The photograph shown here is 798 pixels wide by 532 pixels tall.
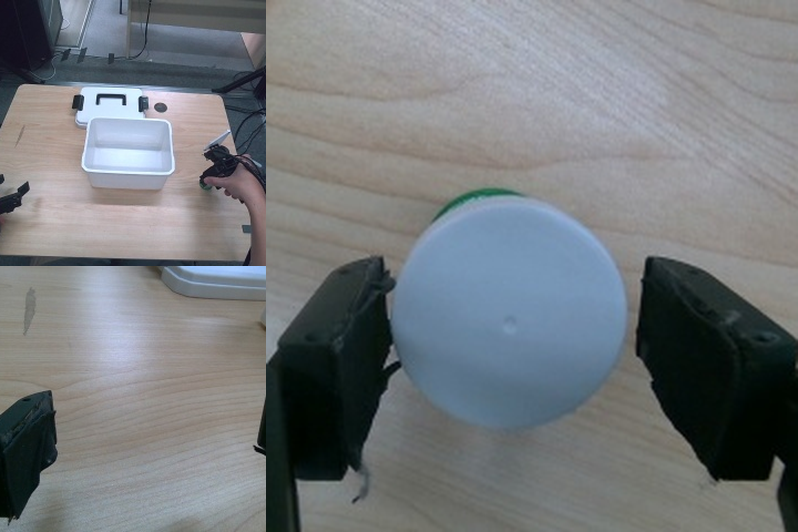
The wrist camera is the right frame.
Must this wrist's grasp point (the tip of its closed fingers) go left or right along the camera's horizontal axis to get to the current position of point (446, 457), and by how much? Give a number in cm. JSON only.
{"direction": "left", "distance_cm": 2.2}

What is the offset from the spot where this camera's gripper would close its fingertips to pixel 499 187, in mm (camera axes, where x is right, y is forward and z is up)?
(-4, 17, 28)

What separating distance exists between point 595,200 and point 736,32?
2.17 inches

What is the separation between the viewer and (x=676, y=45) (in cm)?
12.8

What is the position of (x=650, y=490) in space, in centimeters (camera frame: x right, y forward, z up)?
(3.7, 15.6, -7.1)

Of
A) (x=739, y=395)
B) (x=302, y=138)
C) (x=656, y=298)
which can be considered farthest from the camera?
(x=302, y=138)

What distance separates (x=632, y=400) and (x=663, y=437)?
0.054ft

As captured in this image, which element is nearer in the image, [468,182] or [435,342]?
[435,342]

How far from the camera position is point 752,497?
0.16 meters

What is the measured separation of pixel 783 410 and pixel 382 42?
0.12 meters

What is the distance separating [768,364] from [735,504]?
11.4 cm

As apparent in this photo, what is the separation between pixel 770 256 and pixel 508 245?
0.318 feet

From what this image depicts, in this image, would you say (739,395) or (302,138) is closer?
(739,395)

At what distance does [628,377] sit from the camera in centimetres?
14.7

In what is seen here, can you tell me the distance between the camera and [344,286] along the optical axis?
8.0cm

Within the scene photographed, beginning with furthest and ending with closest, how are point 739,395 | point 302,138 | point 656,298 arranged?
1. point 302,138
2. point 656,298
3. point 739,395

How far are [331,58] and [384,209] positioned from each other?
40mm

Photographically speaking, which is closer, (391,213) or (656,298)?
(656,298)

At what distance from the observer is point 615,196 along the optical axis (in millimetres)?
134

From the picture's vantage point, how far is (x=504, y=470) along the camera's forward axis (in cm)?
14.8

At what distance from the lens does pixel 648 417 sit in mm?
150

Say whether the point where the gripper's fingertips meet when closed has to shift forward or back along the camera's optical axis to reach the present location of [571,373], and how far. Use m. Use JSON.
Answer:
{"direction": "back", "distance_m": 0.028}

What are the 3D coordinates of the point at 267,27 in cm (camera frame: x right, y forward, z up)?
(-6.6, 11.3, 6.0)

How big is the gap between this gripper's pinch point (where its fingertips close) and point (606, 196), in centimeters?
4.1

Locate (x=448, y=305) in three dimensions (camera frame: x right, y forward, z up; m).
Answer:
(-0.014, 0.079, -0.006)

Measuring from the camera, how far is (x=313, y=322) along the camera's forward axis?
6.9cm

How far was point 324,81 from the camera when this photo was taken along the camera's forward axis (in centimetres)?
11.7
